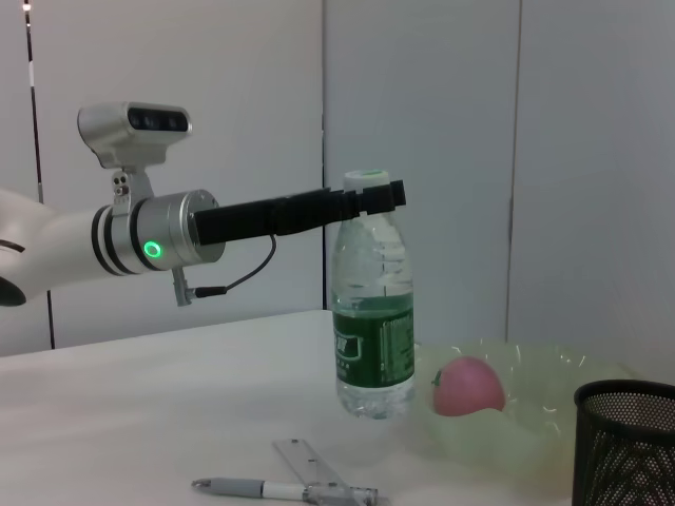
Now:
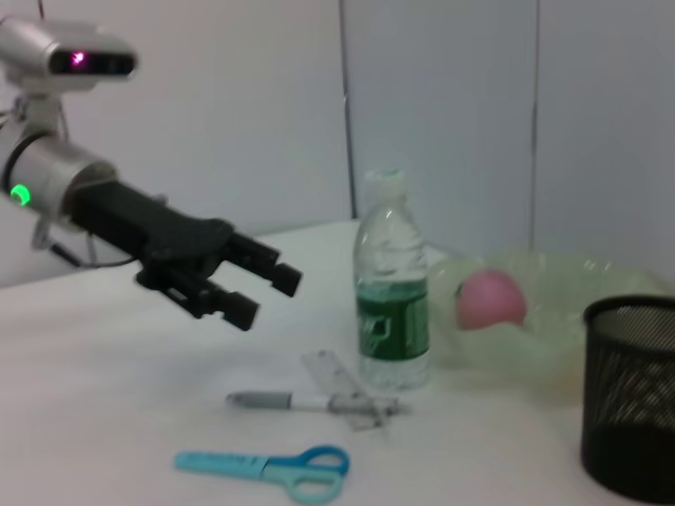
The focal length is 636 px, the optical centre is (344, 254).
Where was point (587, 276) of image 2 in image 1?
[564, 368]
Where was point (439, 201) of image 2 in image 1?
[413, 293]
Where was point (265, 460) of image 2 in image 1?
out of view
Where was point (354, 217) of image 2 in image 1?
[325, 309]
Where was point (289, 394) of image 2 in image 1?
[261, 483]
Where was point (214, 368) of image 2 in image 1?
[180, 454]
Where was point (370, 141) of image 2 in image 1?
hidden
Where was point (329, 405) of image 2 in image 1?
[304, 495]
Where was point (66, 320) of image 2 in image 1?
[23, 403]
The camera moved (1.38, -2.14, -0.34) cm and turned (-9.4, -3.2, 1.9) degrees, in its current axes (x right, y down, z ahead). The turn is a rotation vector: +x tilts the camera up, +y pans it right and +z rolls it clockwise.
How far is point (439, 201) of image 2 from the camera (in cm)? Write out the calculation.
Match in image 1: (413, 293)
Lens distortion: small
Without the rotation = (413, 293) rotated by (9.4, 3.2, -1.9) degrees = (449, 185)
Disparity in y = 185 − 201 = -16 px
Pixels from centre = 185 − 254 = -69 px
Depth = (focal length × move down − pixels from centre × move ahead) ÷ disparity = (636 × (-2.14) − (-69) × (-0.34)) ÷ (-16) = (-1361.04 − 23.46) ÷ (-16) = -1384.5 ÷ (-16) = 86.5 cm
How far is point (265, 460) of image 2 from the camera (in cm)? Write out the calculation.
Match in image 1: out of view, so can't triangulate
Depth ≈ 43.5 cm
